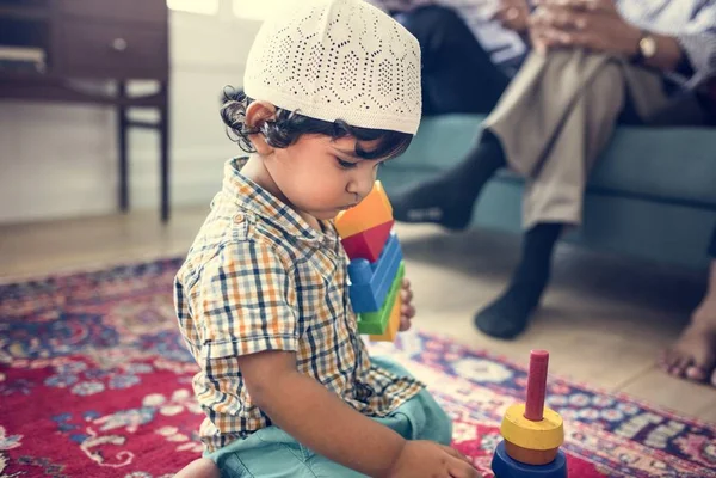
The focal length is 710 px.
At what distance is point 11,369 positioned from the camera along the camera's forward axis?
3.12 ft

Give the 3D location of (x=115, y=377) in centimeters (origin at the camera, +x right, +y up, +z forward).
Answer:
(-33, -19, 95)

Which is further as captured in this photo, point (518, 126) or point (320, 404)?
point (518, 126)

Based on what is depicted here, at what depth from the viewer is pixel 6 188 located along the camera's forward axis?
6.42 feet

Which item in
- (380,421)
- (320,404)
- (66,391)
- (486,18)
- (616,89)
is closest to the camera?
(320,404)

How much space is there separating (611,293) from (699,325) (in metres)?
0.42

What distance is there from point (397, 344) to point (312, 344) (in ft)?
1.71

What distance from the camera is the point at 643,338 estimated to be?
1.24m

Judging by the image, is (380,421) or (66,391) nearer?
(380,421)

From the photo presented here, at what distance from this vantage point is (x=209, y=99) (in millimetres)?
2410

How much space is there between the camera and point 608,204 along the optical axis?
1.35 meters

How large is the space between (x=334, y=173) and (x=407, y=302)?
0.29 meters

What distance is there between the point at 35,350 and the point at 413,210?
68 cm

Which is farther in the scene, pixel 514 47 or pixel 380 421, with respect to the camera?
pixel 514 47

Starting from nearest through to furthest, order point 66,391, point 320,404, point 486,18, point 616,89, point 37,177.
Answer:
point 320,404 → point 66,391 → point 616,89 → point 486,18 → point 37,177

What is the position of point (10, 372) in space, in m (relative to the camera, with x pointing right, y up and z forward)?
(-0.46, -0.18, 0.95)

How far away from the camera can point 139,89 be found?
7.29 ft

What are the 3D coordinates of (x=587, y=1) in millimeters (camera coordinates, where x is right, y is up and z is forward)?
(409, 422, 1264)

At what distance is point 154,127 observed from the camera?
198 centimetres

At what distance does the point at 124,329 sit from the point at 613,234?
35.4 inches

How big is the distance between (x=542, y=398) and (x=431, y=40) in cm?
103

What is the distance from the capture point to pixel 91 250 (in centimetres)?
165

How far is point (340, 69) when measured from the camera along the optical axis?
1.83ft
